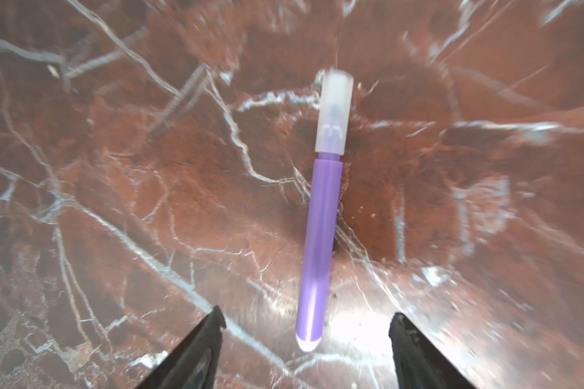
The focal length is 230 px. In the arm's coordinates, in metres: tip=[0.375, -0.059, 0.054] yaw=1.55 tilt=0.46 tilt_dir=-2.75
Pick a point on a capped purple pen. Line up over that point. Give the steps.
Capped purple pen: at (318, 222)
Spot straight below the gripper: (315, 294)
Offset right in the picture ≈ 0.001 m
Offset up in the picture ≈ 0.036 m
Picture right, in the arm's axes = (cos(yaw), sin(yaw)) = (cos(1.55), sin(1.55)) = (0.021, 1.000)
Picture up, in the arm's axes = (-sin(yaw), cos(yaw)) = (-1.000, 0.021)
Move = offset right × picture right + offset up × picture up = 0.001 × (0.021, 1.000) + 0.036 × (-1.000, 0.021) = (-0.036, 0.002) m
Goal = tip + move = (0.375, -0.059) + (-0.036, 0.002) = (0.339, -0.057) m
Length of the move = √((-0.036)² + 0.002²) = 0.036 m
Lined up before moving (within 0.02 m)? 0.036 ≥ 0.02, so no
